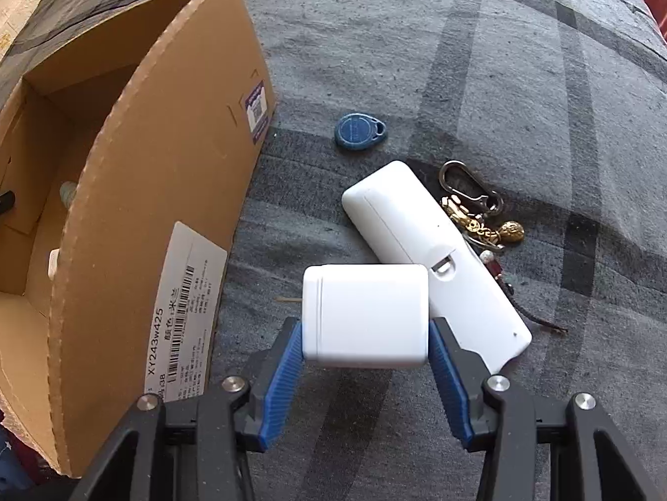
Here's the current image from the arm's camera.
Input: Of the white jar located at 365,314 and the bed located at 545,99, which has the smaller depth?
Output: the white jar
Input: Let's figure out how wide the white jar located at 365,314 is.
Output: 4.8 cm
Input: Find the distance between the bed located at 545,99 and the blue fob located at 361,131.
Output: 15.4 cm
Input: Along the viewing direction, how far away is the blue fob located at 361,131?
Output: 18.6 cm
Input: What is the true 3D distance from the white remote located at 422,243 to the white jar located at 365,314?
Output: 6.2 cm
